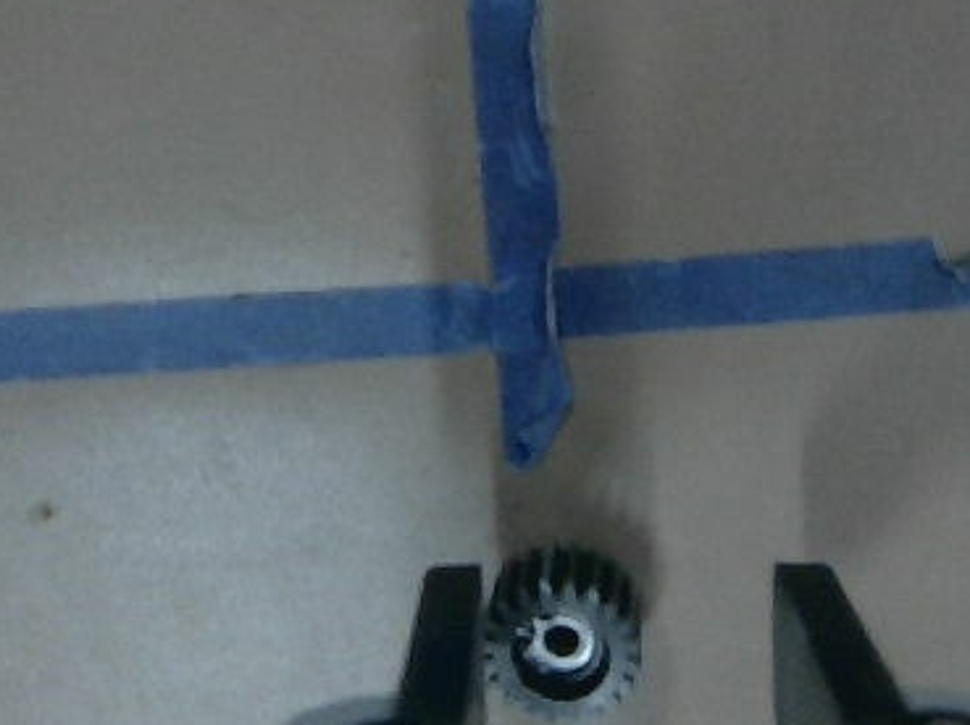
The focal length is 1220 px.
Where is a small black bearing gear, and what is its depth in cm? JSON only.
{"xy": [563, 621], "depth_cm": 16.6}
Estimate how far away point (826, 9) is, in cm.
15.9
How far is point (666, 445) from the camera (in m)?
0.170
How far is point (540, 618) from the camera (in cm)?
16.6
